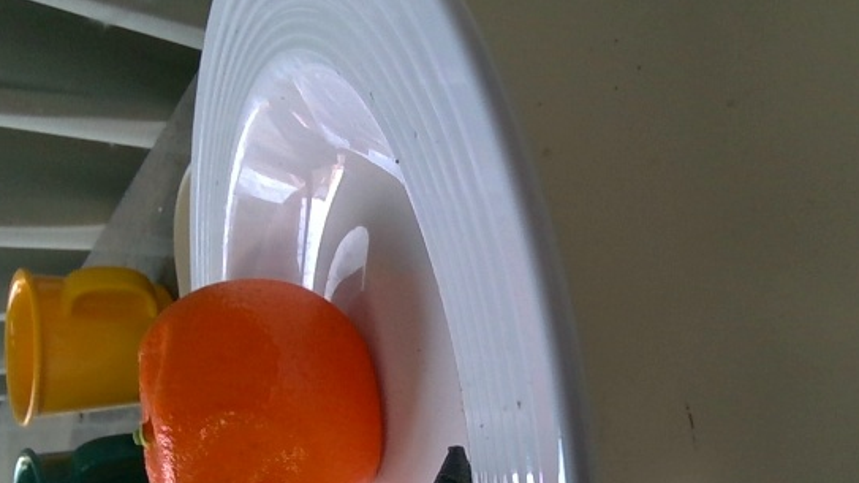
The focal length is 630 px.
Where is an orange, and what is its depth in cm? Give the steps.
Pixel: (258, 380)
Edges: (143, 418), (380, 418)
Size in the image = 380 - 143 = 237 px
Real size ~ 5.5 cm
Distance from the camera = focal length * real size / size in the image = 630 * 5.5 / 237 = 14.6 cm
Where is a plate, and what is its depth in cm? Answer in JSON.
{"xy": [364, 174], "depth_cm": 16.2}
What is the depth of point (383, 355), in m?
0.160
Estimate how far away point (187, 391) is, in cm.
13.9
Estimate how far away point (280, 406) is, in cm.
13.8
